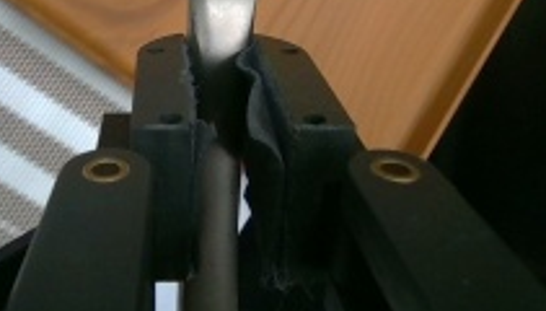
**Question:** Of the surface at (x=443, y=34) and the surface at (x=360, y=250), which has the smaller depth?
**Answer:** the surface at (x=360, y=250)

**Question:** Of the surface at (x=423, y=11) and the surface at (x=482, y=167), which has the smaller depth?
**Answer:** the surface at (x=423, y=11)

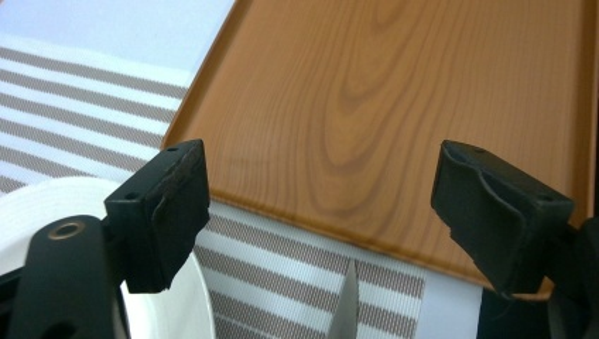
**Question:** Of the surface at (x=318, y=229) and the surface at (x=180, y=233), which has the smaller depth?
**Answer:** the surface at (x=180, y=233)

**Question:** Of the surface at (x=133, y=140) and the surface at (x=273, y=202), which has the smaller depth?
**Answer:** the surface at (x=273, y=202)

